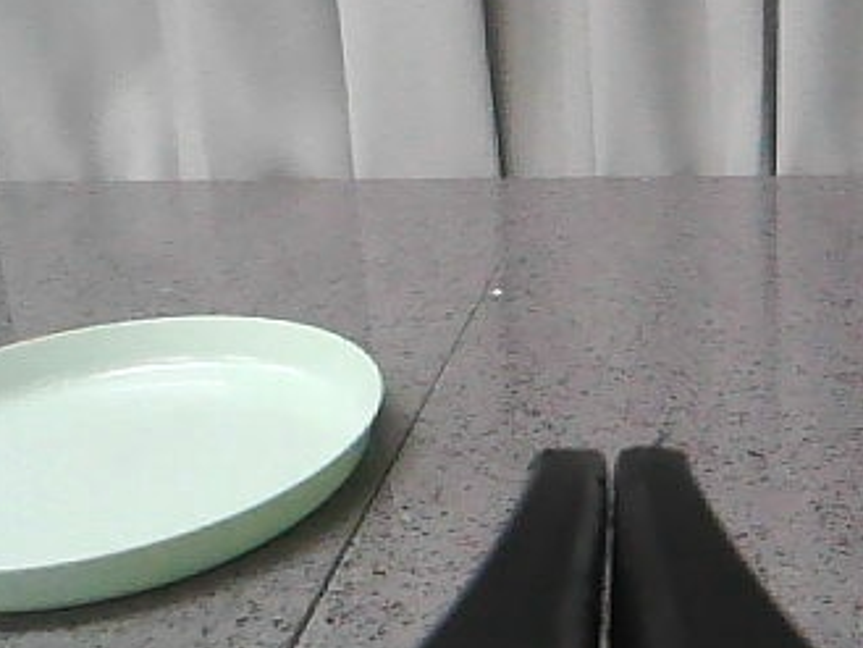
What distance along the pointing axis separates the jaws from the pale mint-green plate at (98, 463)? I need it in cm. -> Around 29.0 centimetres
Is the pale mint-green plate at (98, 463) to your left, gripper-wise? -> Yep
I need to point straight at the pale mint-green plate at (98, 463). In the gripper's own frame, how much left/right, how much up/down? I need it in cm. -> Left 17.2 centimetres / down 17.0 centimetres
